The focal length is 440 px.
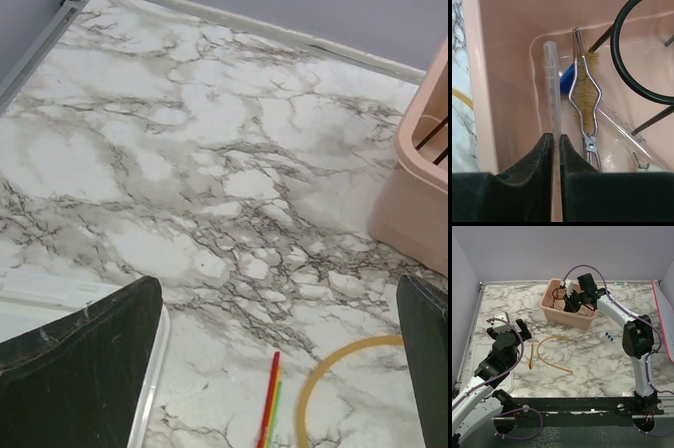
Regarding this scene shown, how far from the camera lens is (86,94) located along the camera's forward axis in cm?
51.7

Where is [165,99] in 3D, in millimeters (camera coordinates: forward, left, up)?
(524, 65, 144)

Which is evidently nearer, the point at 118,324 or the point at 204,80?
the point at 118,324

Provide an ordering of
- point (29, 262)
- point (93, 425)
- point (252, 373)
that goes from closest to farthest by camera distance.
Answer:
point (93, 425) → point (252, 373) → point (29, 262)

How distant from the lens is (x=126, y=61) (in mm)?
550

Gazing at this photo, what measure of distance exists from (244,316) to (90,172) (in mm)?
213

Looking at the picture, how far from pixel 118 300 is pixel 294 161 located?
398 mm

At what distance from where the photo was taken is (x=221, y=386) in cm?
36.4

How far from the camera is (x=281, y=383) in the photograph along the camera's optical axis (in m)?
0.367

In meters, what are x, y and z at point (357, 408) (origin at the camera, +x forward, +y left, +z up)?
(0.359, -0.114, -0.160)

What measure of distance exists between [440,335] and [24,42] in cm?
62.4

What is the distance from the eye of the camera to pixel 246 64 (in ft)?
1.864

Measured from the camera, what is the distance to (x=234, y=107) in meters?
0.527

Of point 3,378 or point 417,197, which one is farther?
point 417,197

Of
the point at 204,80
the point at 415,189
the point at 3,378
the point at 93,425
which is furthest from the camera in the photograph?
the point at 204,80

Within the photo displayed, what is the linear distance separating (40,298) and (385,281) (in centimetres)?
31.3

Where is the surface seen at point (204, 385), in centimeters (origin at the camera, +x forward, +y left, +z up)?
(36.4, 1.5, -13.3)

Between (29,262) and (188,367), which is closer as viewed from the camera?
(188,367)

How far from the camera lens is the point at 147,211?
17.52 inches

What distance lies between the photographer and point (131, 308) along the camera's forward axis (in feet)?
0.416

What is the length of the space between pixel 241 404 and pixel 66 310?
0.161m

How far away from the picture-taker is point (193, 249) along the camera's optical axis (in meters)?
0.427

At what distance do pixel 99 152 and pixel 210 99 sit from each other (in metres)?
0.144
